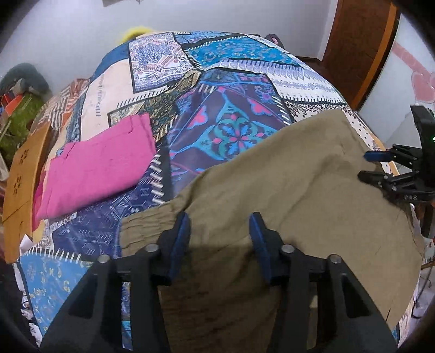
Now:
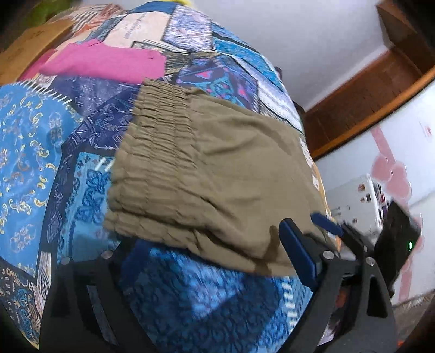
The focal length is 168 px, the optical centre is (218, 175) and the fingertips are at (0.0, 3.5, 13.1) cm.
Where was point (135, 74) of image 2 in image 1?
[123, 172]
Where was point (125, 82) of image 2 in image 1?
[117, 196]
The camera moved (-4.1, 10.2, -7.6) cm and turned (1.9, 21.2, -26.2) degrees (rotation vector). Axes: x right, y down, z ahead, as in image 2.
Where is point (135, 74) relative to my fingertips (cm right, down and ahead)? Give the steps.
Same point in image 1: (123, 172)
Lens distortion: too large to triangulate
Depth ~ 22.3 cm
Right of the camera ~ -14.1 cm
Down from the camera ~ -17.3 cm
Offset = (right, down, depth) - fingertips = (-14.1, -17.3, 22.3) - (0.0, 3.5, 13.1) = (-14.1, -20.8, 9.2) cm
If I closed now, would that point be between the fingertips? no
